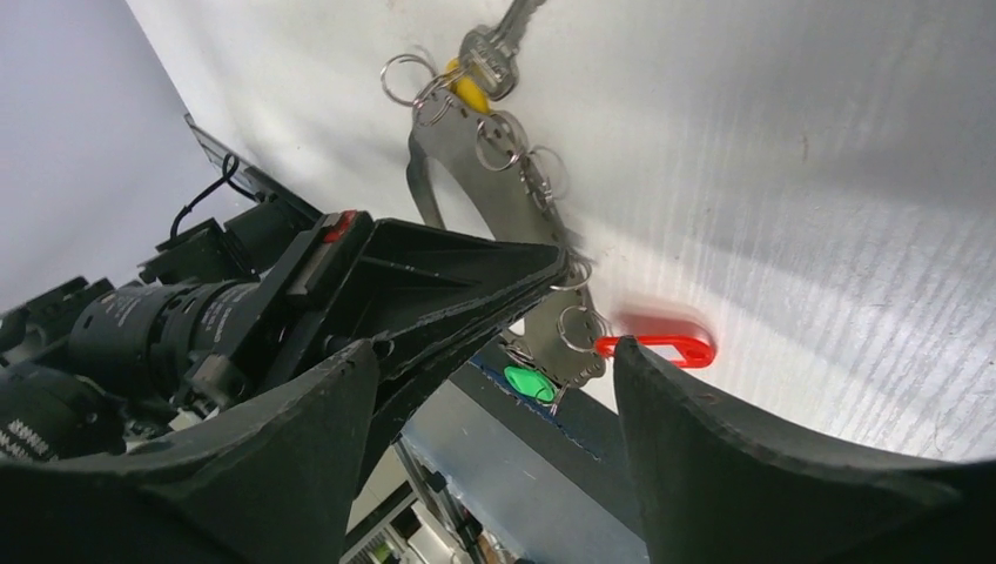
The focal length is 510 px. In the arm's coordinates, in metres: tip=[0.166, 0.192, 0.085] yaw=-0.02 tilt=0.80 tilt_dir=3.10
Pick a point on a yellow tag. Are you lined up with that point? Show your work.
Yellow tag: at (465, 88)
Spot straight below the gripper: (635, 233)
Gap right in the picture ≈ -0.084 m
Gap up in the picture ≈ 0.024 m
Picture right, in the arm's axes = (cos(yaw), sin(yaw)) = (cos(-0.02), sin(-0.02)) = (1.000, -0.020)
Picture up, in the arm's axes = (-sin(yaw), cos(yaw)) = (0.020, 1.000)
Move = gap right × picture right + gap up × picture up = -0.084 × (1.000, -0.020) + 0.024 × (0.020, 1.000) = (-0.084, 0.026) m
Goal = tip + move = (0.166, 0.192) + (-0.084, 0.026) = (0.082, 0.218) m
Length of the move = √((-0.084)² + 0.026²) = 0.088 m
Lined up (within 0.02 m)? 0.088 ≥ 0.02, so no
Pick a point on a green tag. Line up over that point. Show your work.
Green tag: at (527, 381)
Spot straight below the gripper: (635, 233)
Gap right in the picture ≈ -0.045 m
Gap up in the picture ≈ -0.160 m
Picture right, in the arm's axes = (cos(yaw), sin(yaw)) = (cos(-0.02), sin(-0.02)) = (1.000, -0.020)
Picture up, in the arm's axes = (-sin(yaw), cos(yaw)) = (0.020, 1.000)
Move = gap right × picture right + gap up × picture up = -0.045 × (1.000, -0.020) + (-0.160) × (0.020, 1.000) = (-0.048, -0.159) m
Goal = tip + move = (0.166, 0.192) + (-0.048, -0.159) = (0.118, 0.033) m
Length of the move = √((-0.048)² + (-0.159)²) = 0.166 m
Lined up before moving (within 0.02 m)? 0.166 ≥ 0.02, so no
